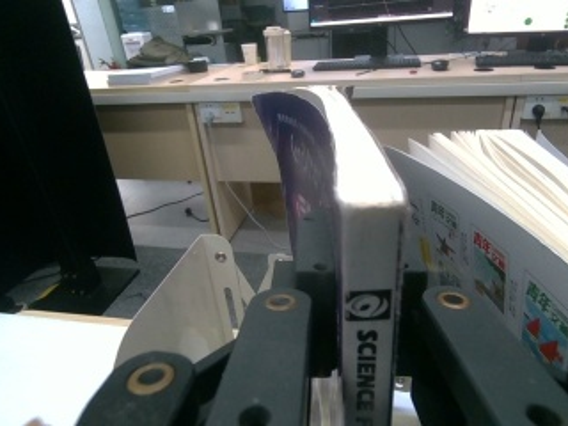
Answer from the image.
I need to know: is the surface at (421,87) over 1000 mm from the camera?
yes
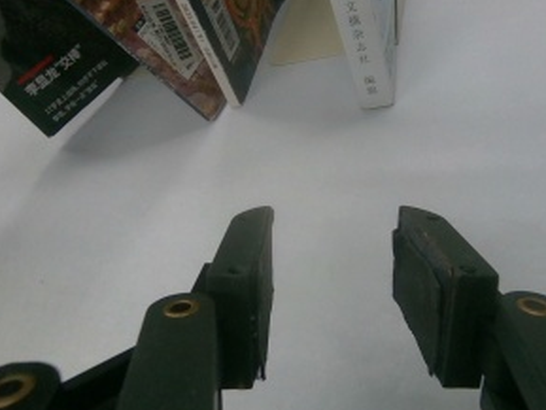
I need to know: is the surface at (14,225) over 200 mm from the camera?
yes
